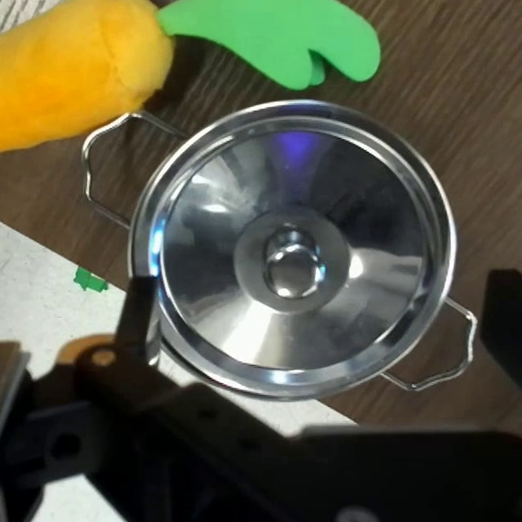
<question>In pixel coordinates with the origin at the top-left and y increasing downward, which has the larger y value: the plush carrot or the lid?</question>
<answer>the lid</answer>
<question>In a Ken Burns effect going from the lid to the plush carrot, does the view drift left or right?</question>
<answer>left</answer>
<question>If an object sitting exactly at the photo's centre swapped places with the plush carrot, which way would the plush carrot move, right or left?</question>
<answer>right</answer>
<question>Viewing this photo on a small screen that starts at the top and scrolls down, which of the lid or the plush carrot comes into view last?</question>
<answer>the lid</answer>
